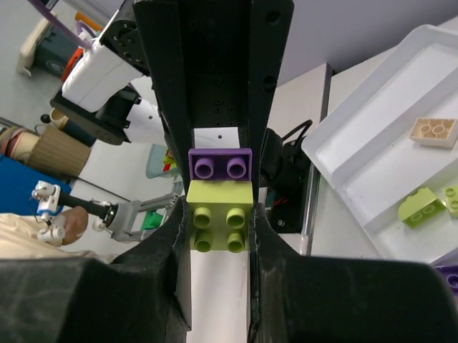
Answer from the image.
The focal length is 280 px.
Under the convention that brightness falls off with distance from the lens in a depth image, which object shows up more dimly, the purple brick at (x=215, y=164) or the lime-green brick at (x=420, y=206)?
The lime-green brick.

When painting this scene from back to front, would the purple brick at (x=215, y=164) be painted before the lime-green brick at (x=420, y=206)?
No.

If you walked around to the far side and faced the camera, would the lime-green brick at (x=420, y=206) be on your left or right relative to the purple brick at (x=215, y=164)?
Left.

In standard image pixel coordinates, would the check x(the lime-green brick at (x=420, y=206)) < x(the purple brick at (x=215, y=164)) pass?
No.

